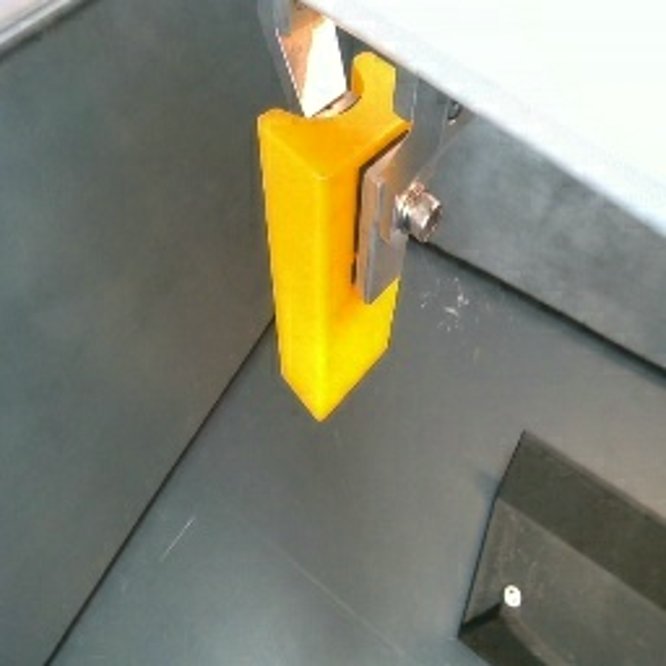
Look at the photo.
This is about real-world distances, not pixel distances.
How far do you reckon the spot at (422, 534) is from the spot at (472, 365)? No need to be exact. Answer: 12 cm
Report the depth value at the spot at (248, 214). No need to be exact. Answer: 34 cm
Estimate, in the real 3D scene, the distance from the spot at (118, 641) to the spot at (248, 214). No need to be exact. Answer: 25 cm
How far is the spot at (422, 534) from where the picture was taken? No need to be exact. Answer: 28 cm
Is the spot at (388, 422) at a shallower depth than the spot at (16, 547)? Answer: no
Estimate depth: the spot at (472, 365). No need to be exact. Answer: 34 cm
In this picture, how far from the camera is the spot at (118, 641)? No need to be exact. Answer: 25 cm
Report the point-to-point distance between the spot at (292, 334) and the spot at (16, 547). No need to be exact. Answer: 20 cm
